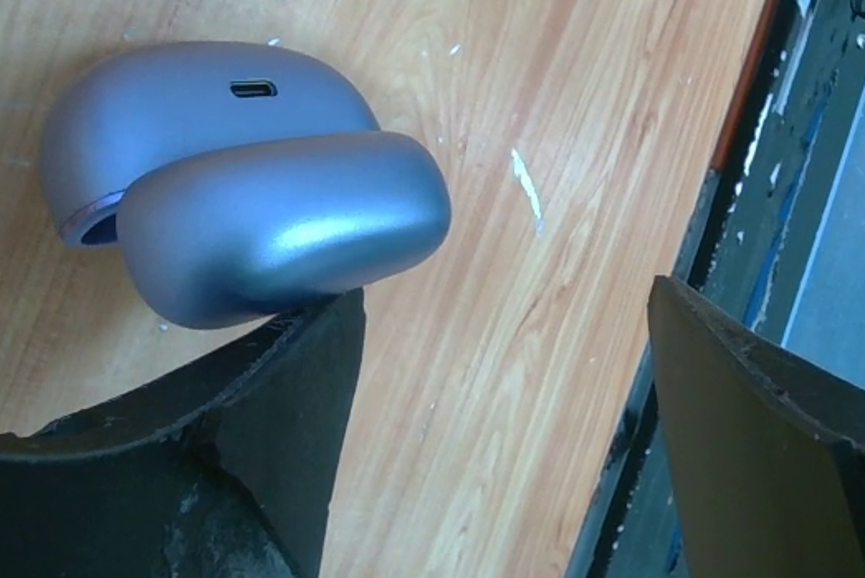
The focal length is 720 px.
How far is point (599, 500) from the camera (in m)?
0.314
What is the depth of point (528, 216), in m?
0.234
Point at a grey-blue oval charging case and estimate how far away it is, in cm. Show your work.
Position in the image: (171, 103)
Endpoints: (41, 180), (318, 61)
Size in the image = sqrt((318 - 41)^2 + (180 - 61)^2) = 301 px
Actual size: about 5.2 cm
Distance from the camera = focal length * actual size / size in the image = 720 * 5.2 / 301 = 12.4 cm
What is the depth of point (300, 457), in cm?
10.3
